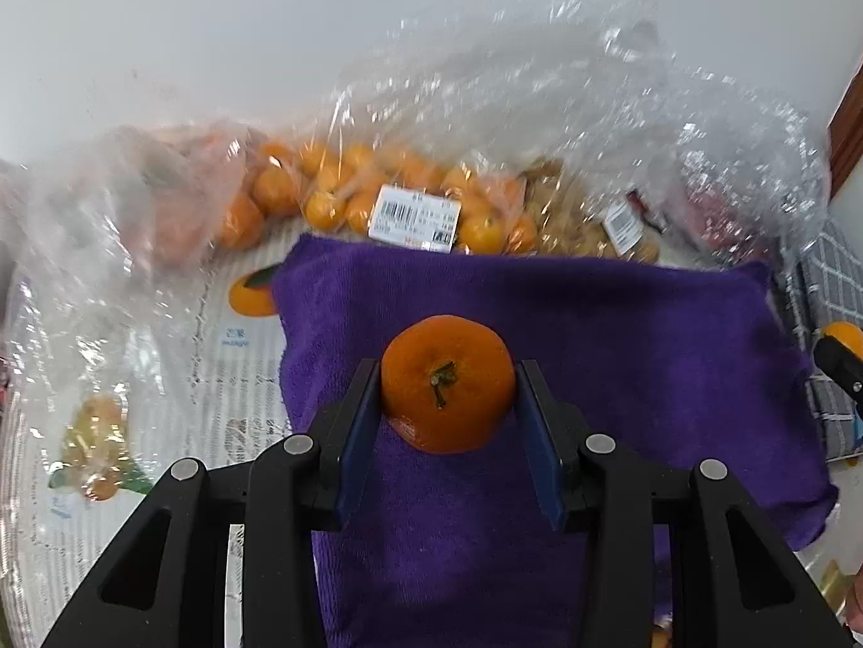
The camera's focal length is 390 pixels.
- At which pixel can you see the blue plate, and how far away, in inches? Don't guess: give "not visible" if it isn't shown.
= not visible
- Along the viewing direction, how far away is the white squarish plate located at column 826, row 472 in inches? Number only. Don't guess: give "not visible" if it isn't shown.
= not visible
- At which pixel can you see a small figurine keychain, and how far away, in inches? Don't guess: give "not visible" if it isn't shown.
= not visible
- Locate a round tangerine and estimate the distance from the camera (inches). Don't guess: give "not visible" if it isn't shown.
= column 448, row 388, 4.0 inches
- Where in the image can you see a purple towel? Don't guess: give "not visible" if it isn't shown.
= column 613, row 337
